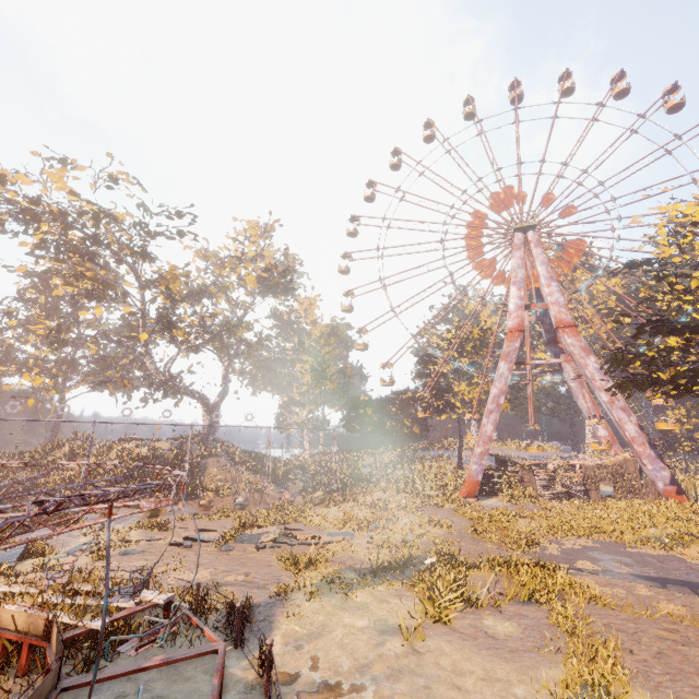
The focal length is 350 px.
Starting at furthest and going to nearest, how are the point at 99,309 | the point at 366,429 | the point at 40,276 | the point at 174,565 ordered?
the point at 366,429 → the point at 40,276 → the point at 99,309 → the point at 174,565

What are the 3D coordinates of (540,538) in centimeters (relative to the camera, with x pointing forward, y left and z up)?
(1906, -1040, -1034)

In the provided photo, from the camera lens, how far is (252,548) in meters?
16.7

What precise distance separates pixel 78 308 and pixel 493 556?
63298 mm

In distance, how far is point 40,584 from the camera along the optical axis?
9852 mm

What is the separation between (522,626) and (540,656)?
139 cm

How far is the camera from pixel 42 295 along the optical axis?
49.2 metres

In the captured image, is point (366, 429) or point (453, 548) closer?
point (453, 548)

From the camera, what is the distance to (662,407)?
218 feet

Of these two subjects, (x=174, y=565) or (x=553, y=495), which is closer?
(x=174, y=565)

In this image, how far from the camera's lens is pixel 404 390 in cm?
5744

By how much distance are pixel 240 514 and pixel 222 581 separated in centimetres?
1326

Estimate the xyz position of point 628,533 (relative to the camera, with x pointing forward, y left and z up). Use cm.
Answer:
(2055, -1641, -1082)

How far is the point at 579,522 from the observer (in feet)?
76.9

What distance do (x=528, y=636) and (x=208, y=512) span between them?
25.3 metres

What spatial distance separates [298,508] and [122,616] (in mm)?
18323

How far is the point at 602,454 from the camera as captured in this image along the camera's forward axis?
2438 inches

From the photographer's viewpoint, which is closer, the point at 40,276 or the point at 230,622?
the point at 230,622

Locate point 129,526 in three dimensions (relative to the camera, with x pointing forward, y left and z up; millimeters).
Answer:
(19797, 12466, -10053)

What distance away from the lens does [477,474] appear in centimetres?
3081

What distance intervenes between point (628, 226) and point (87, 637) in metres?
49.4

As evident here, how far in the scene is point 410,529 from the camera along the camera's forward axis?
19.0 m

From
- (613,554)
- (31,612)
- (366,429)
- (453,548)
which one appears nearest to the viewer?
(31,612)
